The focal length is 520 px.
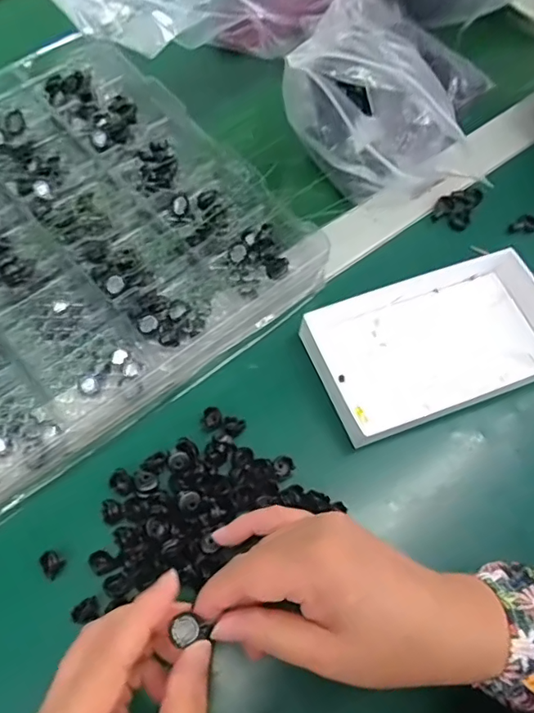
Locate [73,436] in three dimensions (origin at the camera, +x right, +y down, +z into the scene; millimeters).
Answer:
(-128, 54, 336)

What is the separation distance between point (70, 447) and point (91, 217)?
182 millimetres

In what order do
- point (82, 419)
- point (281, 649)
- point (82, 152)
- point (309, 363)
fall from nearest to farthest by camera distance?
point (281, 649), point (82, 419), point (309, 363), point (82, 152)

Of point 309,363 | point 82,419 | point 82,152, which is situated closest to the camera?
point 82,419

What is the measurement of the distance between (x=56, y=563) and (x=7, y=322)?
172mm

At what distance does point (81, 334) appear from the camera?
0.370 m

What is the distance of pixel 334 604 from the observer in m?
0.200

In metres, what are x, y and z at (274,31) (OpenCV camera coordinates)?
(0.005, -0.295, 0.542)

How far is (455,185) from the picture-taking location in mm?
476

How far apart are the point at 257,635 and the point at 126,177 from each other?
0.359 meters

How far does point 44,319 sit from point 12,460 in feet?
0.344

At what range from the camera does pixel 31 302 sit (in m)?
0.381

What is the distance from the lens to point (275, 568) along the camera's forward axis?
8.34 inches

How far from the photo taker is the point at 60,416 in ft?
1.104

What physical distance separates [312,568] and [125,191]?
0.339m

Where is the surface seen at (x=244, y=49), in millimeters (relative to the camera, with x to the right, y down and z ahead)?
(-23, -292, 565)

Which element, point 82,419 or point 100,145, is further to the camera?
point 100,145

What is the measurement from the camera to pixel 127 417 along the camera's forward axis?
1.150 feet

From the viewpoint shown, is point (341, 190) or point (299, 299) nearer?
point (299, 299)

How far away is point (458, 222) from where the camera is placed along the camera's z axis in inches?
18.19

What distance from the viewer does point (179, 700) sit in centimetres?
19.8

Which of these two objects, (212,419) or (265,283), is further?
(265,283)

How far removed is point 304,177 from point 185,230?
0.146m
